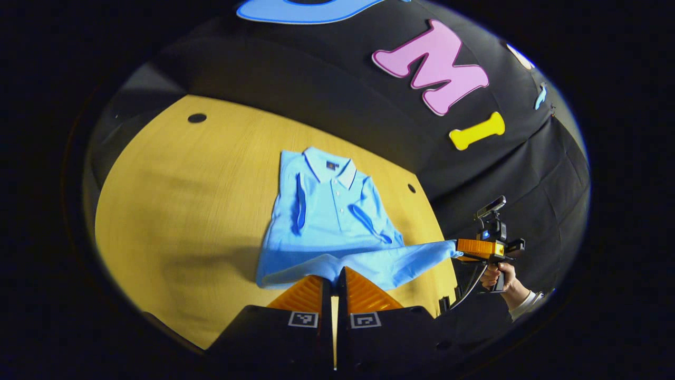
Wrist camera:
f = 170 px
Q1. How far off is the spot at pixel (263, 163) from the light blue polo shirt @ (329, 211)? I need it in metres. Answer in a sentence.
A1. The real-world distance between the light blue polo shirt @ (329, 211) and the spot at pixel (263, 163) is approximately 0.191 metres.

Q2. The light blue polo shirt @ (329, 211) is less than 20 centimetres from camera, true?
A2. no

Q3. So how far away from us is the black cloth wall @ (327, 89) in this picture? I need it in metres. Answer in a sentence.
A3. The black cloth wall @ (327, 89) is at a depth of 0.352 metres.

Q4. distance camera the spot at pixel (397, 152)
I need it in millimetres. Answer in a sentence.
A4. In this image, the depth of the spot at pixel (397, 152) is roughly 645 millimetres.

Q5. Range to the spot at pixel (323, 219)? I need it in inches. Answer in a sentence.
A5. The distance from the camera to the spot at pixel (323, 219) is 13.5 inches.

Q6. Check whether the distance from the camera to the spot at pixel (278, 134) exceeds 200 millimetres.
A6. yes

